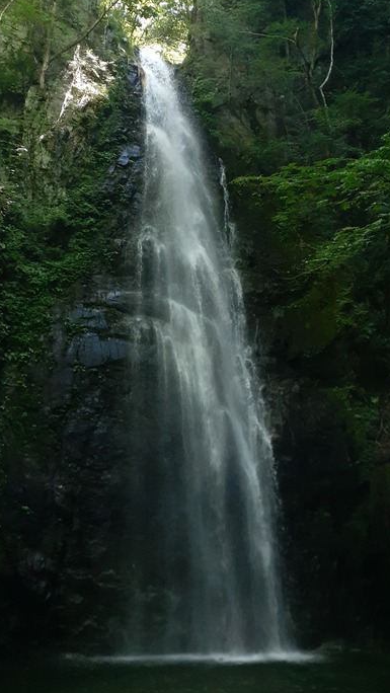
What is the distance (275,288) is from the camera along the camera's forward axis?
12188mm

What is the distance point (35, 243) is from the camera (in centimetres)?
1116

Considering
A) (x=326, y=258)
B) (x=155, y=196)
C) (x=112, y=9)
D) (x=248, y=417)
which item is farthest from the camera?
(x=112, y=9)

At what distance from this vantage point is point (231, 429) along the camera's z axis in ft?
32.6

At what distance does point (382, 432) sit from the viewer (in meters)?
10.6

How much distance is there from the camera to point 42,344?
9801 millimetres

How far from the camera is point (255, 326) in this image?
1152 cm

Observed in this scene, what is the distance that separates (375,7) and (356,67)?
78.8 inches

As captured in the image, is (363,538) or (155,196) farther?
(155,196)

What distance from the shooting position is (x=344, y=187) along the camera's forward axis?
7.88m

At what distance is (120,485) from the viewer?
29.4 ft

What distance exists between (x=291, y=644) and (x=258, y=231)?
8334 mm

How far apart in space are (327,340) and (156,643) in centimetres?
607

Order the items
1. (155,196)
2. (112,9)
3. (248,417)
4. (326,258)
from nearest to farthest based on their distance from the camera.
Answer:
(326,258)
(248,417)
(155,196)
(112,9)

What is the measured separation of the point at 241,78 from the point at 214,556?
541 inches

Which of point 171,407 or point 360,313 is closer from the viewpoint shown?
point 171,407

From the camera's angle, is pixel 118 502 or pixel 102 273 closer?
pixel 118 502

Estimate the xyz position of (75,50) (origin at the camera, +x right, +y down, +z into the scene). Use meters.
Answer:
(-3.05, -7.57, 15.03)

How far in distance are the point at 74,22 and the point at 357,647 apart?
52.4ft

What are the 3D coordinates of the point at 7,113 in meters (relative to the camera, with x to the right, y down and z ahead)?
(-4.00, -4.97, 12.58)

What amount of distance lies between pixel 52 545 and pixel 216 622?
8.47ft

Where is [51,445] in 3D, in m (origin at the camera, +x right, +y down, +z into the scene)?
(-2.21, 1.51, 9.04)

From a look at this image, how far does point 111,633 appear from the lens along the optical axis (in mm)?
8195
